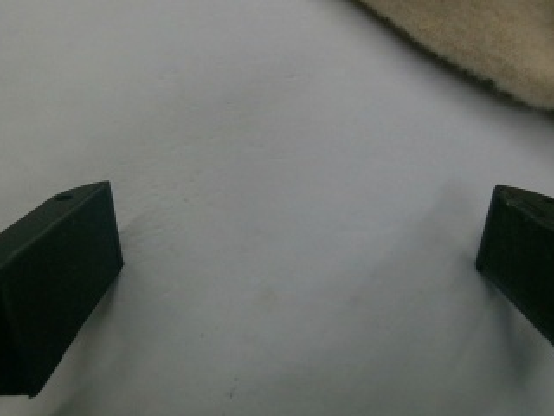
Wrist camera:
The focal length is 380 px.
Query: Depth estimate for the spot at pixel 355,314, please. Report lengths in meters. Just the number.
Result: 0.093
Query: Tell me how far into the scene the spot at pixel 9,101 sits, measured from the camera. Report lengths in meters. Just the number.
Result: 0.116
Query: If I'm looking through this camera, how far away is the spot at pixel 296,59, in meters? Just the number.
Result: 0.128
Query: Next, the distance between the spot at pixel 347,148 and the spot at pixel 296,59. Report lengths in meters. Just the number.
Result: 0.038
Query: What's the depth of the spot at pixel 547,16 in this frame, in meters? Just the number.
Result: 0.119
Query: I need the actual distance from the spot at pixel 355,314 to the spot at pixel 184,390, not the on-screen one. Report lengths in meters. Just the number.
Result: 0.044
